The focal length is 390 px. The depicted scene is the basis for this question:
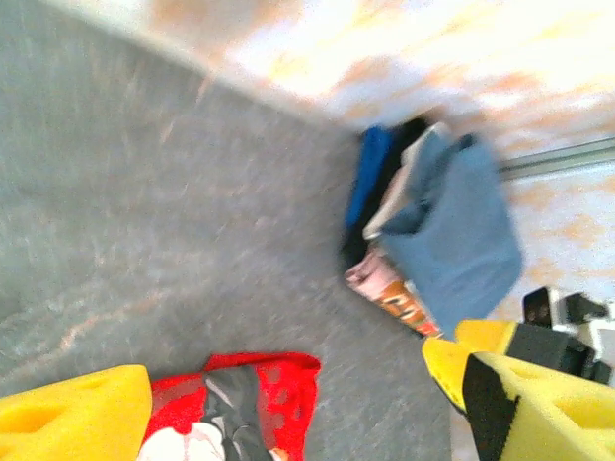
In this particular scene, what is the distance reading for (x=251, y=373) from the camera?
383 mm

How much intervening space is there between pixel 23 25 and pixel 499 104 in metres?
0.539

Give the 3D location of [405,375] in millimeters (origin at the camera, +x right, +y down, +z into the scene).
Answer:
(157, 234, 627)

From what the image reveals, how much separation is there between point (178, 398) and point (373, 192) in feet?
1.210

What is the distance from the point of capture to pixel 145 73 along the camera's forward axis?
0.366 meters

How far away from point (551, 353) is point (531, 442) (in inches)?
8.64

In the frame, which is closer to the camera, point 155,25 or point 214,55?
point 155,25

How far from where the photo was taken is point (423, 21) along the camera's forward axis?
0.377 metres

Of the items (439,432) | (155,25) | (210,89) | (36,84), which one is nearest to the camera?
(36,84)

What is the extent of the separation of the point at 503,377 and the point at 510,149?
693 millimetres

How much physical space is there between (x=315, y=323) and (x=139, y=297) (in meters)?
0.228

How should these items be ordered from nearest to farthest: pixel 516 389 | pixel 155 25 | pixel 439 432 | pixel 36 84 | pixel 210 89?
pixel 516 389, pixel 36 84, pixel 155 25, pixel 210 89, pixel 439 432

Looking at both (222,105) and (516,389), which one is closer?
(516,389)

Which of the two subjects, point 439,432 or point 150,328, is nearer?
point 150,328

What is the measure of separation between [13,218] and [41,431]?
284 mm

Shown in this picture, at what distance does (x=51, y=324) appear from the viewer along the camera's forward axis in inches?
11.51

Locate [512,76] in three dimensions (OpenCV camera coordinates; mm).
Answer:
(245, -184, 465)

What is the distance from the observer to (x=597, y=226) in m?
0.638

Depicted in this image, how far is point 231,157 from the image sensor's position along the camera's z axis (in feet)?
1.402

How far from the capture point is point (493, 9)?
0.361 m

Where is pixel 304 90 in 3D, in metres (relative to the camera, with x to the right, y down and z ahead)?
(-0.004, -0.181, 0.502)

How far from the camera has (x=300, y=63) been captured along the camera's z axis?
44.6cm

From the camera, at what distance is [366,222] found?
1.754ft
